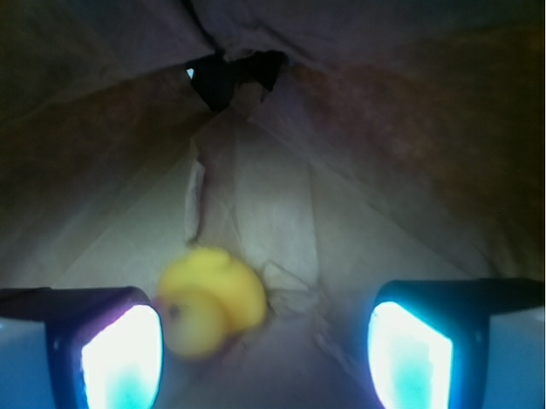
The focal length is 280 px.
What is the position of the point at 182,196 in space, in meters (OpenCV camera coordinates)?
(-0.030, -0.005, 0.108)

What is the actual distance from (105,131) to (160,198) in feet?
0.105

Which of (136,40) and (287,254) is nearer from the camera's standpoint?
(136,40)

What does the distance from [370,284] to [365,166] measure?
0.141ft

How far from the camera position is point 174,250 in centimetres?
10.2

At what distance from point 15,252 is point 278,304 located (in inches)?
3.81

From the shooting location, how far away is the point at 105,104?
0.321 ft

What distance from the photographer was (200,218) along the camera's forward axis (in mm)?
104

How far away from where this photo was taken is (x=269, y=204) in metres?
0.107

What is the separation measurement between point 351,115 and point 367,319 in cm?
7.2

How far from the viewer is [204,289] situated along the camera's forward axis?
0.081m

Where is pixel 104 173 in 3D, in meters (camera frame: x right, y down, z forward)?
(-0.059, -0.013, 0.105)

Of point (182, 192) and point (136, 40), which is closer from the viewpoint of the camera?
point (136, 40)

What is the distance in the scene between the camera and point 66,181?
99 mm

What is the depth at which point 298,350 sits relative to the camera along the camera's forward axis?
0.093 meters

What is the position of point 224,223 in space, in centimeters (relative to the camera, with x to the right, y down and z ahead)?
(-1.3, 0.6, 10.4)

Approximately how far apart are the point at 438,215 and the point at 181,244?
0.094 metres

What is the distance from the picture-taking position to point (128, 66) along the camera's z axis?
6.4cm

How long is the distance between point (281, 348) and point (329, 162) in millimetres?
69

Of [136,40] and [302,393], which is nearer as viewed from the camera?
[136,40]

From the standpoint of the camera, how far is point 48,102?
0.222 feet
